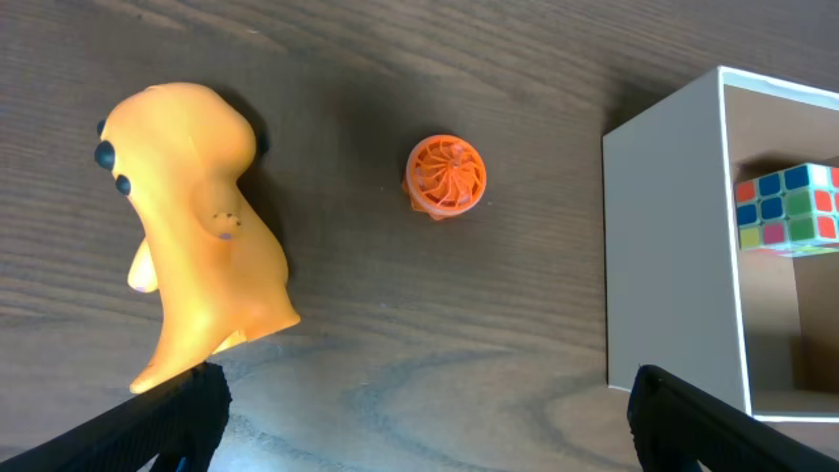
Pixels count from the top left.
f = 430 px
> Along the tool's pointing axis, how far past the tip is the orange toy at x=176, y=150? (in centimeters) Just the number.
12.3
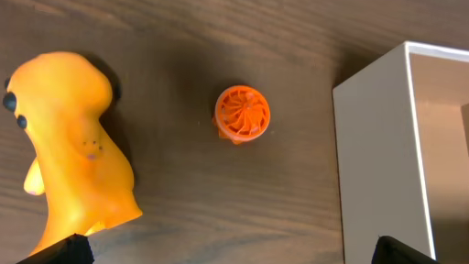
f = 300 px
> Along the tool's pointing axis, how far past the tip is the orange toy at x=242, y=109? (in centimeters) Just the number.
18.6
